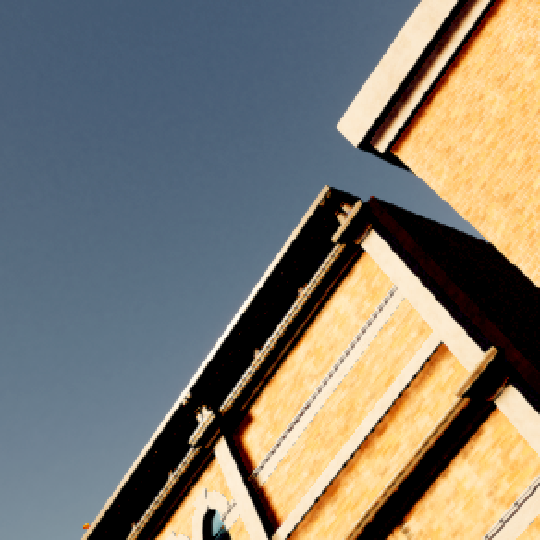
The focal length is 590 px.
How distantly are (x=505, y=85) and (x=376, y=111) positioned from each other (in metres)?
1.97

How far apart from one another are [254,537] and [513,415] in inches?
169

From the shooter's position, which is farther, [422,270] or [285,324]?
[285,324]

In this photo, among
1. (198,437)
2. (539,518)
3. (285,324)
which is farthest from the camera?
(198,437)

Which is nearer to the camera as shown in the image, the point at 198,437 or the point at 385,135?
the point at 385,135

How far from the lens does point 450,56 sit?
7570mm

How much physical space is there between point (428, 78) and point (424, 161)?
122cm

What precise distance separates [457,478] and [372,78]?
5.46m

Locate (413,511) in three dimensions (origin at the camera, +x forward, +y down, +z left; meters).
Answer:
(7.11, 2.73, -1.71)

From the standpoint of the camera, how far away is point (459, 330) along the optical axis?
678cm

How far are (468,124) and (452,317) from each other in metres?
2.53

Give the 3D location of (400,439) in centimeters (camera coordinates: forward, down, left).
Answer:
(739, 201, -163)

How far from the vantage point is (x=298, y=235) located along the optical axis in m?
8.86

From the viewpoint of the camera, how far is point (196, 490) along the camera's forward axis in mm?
10192

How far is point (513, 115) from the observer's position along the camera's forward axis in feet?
22.3

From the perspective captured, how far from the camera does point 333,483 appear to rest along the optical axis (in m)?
8.09

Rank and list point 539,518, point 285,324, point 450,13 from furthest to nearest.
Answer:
point 285,324, point 450,13, point 539,518

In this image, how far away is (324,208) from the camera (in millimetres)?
8698

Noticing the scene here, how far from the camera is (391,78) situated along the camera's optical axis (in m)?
8.15

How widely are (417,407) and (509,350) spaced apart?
4.35 feet

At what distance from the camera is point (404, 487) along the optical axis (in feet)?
23.6

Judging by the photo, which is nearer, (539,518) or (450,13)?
(539,518)

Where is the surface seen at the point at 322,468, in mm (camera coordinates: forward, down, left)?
(8270, 2554, -773)
